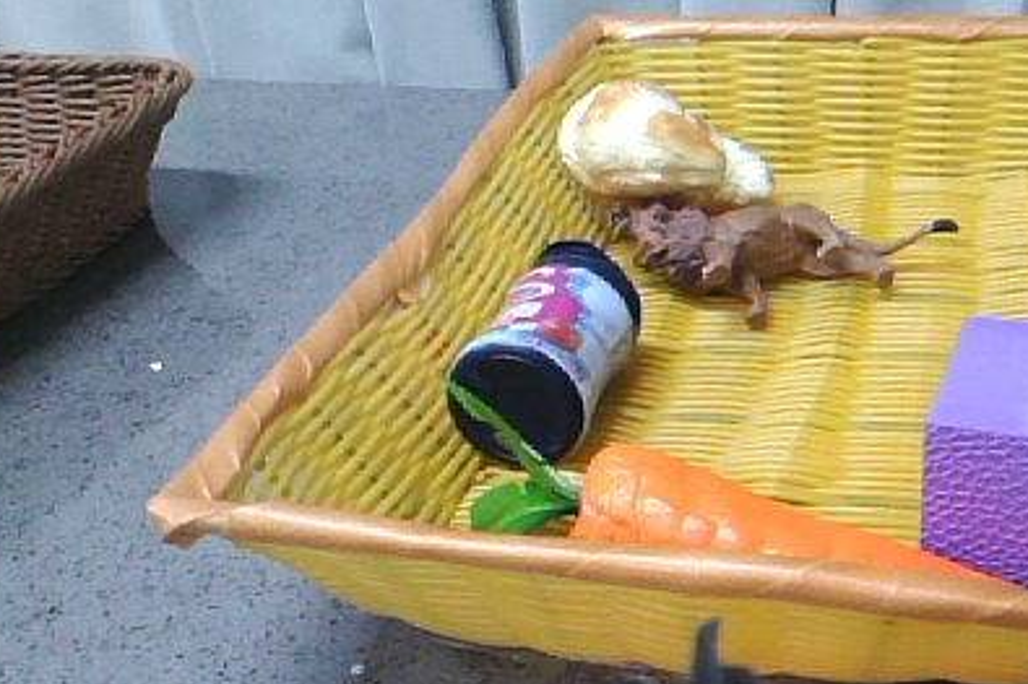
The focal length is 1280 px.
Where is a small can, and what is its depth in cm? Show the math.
Pixel: (560, 336)
Opposite edges: (507, 301), (610, 382)
Size in the image = √((610 - 507)² + (382 - 301)²) = 131 px
True size ≈ 4.3 cm
Depth = focal length · true size / size in the image = 1280 · 4.3 / 131 = 42.0 cm
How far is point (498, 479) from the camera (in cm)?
42.1
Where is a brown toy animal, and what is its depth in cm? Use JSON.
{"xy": [711, 253], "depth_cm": 49.3}
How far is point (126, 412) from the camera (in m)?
0.48
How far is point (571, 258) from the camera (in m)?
0.45
